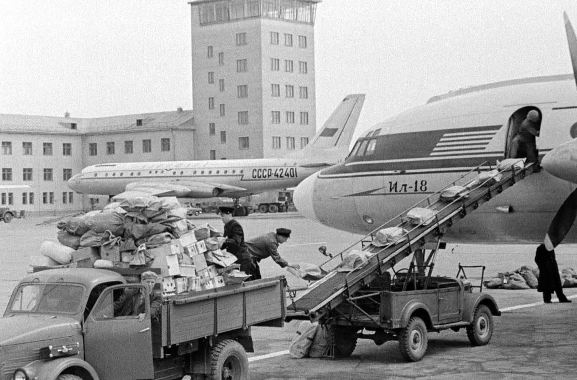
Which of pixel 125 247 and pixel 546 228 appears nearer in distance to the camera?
pixel 125 247

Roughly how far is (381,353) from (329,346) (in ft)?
3.42

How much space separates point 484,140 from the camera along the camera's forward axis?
1814cm

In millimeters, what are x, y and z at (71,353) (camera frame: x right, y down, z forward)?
(-2401, 1808, 9939)

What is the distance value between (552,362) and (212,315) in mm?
5793

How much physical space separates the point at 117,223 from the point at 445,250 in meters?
27.7

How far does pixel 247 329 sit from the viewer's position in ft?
39.2

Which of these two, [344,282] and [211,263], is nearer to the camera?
[211,263]

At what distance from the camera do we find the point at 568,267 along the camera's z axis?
93.7 ft

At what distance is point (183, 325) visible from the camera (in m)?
10.7

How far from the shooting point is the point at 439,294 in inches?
583

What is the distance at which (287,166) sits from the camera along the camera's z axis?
68442 millimetres

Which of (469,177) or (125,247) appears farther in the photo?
(469,177)

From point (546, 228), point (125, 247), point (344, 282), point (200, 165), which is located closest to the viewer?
point (125, 247)

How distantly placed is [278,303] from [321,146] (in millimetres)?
55394

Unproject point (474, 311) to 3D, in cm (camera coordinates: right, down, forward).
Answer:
(316, 207, 1541)

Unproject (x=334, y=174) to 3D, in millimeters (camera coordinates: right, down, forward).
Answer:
(1048, -358, 20509)

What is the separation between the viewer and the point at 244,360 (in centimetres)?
1177

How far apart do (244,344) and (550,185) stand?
7.97m

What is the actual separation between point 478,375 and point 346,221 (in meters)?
7.75

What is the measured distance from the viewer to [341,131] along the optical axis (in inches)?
2680

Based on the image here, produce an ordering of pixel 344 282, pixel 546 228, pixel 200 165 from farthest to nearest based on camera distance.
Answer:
pixel 200 165 > pixel 546 228 > pixel 344 282

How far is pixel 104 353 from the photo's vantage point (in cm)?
1022
